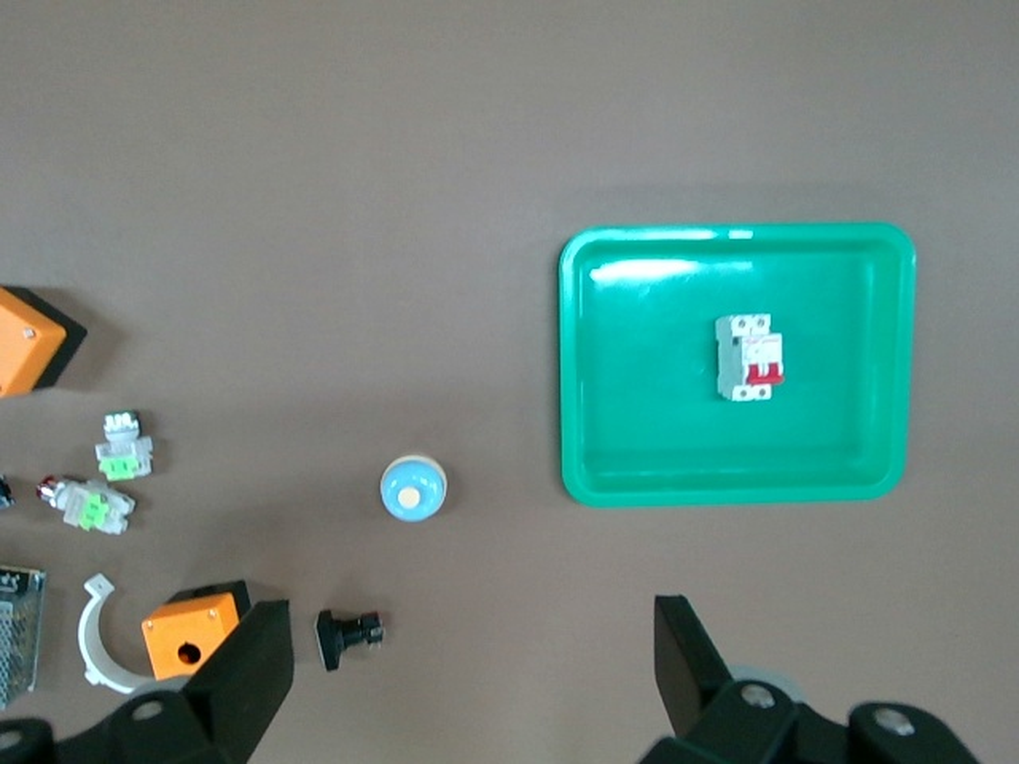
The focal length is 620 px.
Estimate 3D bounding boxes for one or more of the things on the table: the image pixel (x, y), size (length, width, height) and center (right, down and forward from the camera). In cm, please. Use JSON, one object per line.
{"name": "blue round button", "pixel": [413, 489], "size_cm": [5.7, 5.6, 3.9], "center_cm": [-9.1, 10.0, 59.5]}
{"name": "small black part", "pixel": [335, 637], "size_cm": [6.0, 5.2, 3.3], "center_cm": [-15.9, 25.0, 61.6]}

